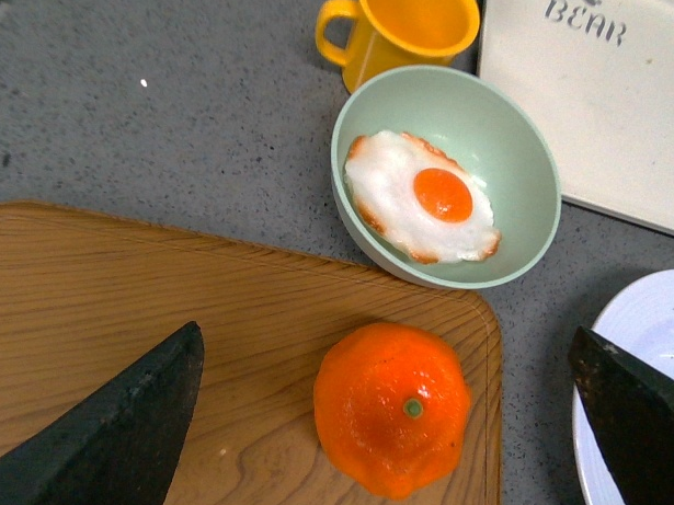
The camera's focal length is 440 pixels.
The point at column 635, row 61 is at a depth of 392 mm.
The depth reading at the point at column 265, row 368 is 220 mm.
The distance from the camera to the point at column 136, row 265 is 224 mm.
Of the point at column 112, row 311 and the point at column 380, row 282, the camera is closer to the point at column 112, row 311.
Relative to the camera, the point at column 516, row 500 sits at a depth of 238 mm.
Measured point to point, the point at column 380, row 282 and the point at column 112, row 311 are 140 mm apart.
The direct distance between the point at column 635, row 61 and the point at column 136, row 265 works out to 446 mm.
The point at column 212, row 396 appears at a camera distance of 210 mm.
